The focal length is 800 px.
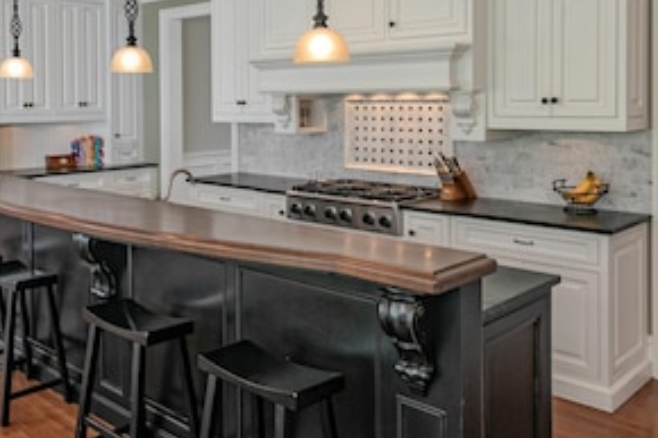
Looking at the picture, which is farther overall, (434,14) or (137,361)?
(434,14)

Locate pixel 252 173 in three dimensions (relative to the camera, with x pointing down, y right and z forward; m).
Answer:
(-0.36, -0.61, 6.27)

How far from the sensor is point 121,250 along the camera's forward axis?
3.35 meters

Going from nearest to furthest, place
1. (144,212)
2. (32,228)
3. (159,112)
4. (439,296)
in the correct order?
(439,296) < (144,212) < (32,228) < (159,112)

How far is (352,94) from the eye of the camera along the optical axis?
5.47 m

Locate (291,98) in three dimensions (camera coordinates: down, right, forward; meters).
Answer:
(-0.85, -0.28, 5.65)

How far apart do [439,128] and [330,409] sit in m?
3.10

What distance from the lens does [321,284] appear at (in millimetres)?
2561

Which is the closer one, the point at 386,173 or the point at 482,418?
the point at 482,418

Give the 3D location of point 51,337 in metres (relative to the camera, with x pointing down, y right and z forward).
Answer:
(0.61, -1.44, 3.97)

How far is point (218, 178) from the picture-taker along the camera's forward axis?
19.7 ft

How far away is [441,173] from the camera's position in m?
4.84

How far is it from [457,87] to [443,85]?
78 mm

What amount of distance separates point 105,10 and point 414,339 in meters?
5.89

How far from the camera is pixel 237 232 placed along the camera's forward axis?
267 cm

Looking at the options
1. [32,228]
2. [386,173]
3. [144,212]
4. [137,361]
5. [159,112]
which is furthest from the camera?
[159,112]

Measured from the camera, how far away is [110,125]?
23.9 ft

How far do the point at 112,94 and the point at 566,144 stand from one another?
4.30 meters

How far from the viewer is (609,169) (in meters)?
4.52

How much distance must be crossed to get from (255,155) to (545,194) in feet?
7.87

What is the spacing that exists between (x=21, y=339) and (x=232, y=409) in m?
1.78

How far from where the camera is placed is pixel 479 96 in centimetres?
461

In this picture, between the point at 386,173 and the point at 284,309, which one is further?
the point at 386,173
